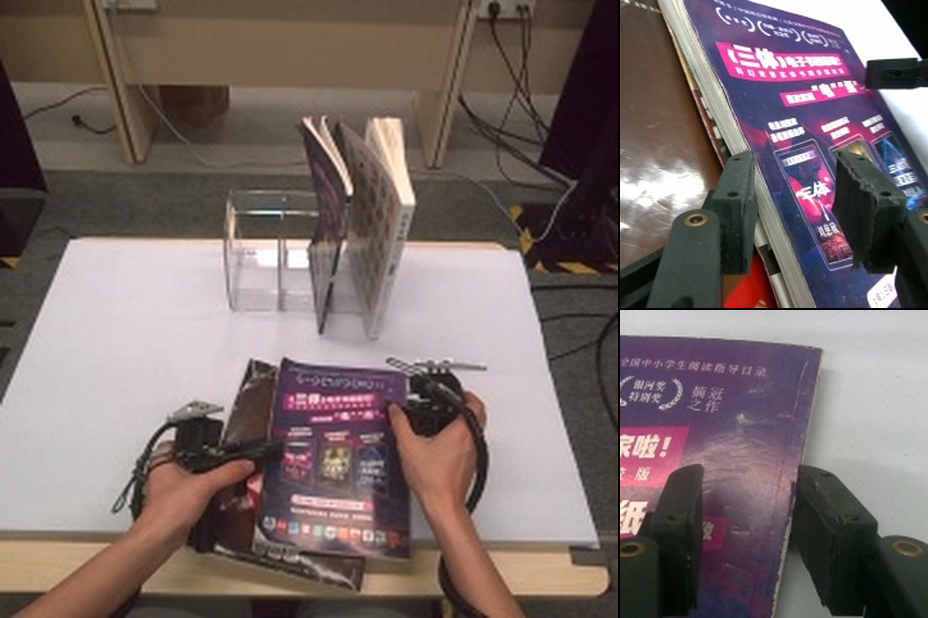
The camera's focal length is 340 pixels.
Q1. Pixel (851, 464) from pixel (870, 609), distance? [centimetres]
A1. 5.8cm

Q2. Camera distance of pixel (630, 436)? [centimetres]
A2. 10.4cm

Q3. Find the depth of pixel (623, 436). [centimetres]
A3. 10.4cm

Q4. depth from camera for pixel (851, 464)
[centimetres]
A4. 12.2cm

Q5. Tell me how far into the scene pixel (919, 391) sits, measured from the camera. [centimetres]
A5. 13.0cm

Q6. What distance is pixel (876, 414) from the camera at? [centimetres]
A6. 12.8cm

